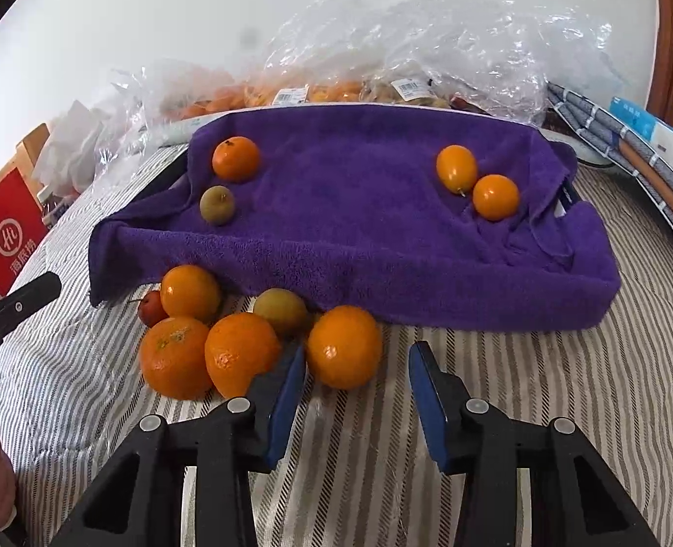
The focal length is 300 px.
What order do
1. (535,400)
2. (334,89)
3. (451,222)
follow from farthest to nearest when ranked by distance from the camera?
(334,89) > (451,222) > (535,400)

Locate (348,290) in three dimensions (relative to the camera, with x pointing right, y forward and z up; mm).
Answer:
(6, 140, -8)

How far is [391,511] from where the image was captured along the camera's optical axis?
88mm

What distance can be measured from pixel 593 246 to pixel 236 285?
20.6 centimetres

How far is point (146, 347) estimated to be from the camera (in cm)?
11.7

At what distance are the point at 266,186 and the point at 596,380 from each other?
263mm

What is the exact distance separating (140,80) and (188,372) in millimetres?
366

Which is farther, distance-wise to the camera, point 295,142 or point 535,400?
point 295,142

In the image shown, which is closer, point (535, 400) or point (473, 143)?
point (535, 400)

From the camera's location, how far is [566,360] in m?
0.117

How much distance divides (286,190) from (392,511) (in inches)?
8.49

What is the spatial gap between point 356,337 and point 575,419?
11.5cm

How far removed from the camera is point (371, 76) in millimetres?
325

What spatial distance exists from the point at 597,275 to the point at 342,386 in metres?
0.142

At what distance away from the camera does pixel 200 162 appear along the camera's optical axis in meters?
0.251

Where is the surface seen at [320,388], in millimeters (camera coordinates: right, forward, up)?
(-7, 129, -52)

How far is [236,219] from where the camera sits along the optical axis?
20.9 cm

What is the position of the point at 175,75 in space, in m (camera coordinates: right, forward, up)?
(-0.234, 0.315, 0.279)

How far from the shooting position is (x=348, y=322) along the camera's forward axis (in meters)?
0.113

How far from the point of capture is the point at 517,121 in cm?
22.8

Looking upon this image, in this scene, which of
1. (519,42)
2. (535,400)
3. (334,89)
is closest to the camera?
(535,400)

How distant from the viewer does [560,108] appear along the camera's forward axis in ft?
0.772

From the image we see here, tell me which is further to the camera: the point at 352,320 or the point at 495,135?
the point at 495,135
